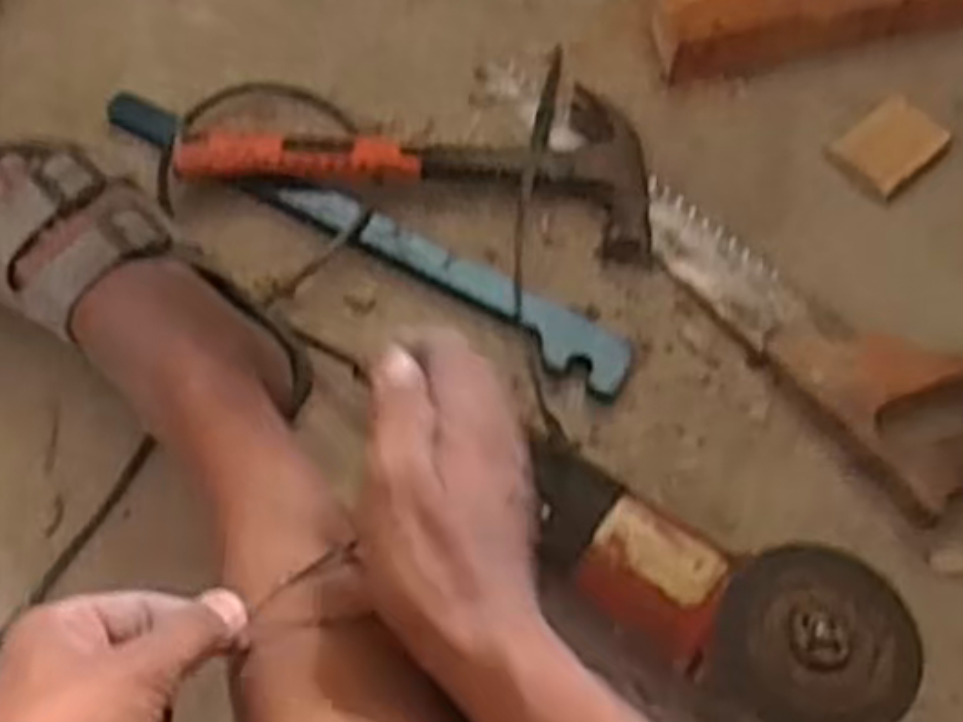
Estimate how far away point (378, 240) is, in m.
0.825
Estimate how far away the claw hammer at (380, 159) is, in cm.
86.0
